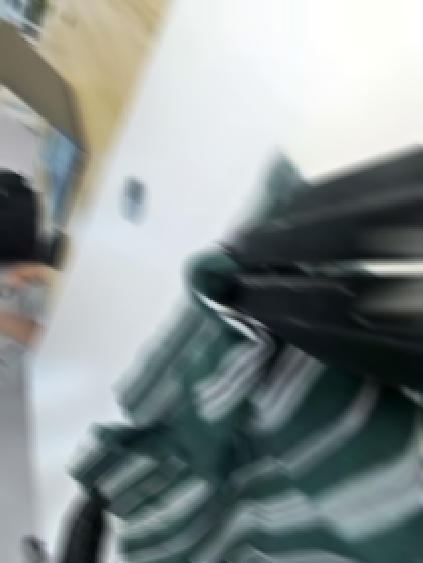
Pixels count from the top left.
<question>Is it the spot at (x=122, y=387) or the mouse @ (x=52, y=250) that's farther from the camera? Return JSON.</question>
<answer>{"value": "mouse @ (x=52, y=250)"}</answer>
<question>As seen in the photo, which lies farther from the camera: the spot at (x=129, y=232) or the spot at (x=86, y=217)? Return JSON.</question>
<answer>{"value": "spot at (x=86, y=217)"}</answer>
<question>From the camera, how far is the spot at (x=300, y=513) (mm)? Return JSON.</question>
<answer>{"value_mm": 146}</answer>
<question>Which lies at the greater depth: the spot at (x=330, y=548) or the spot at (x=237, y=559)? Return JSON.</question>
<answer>{"value": "spot at (x=237, y=559)"}</answer>
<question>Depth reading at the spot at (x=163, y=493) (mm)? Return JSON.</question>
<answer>{"value_mm": 233}</answer>
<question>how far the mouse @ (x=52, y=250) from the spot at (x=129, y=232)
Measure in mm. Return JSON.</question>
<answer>{"value_mm": 413}</answer>
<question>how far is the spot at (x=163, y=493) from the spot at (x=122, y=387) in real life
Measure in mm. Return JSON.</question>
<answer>{"value_mm": 132}</answer>
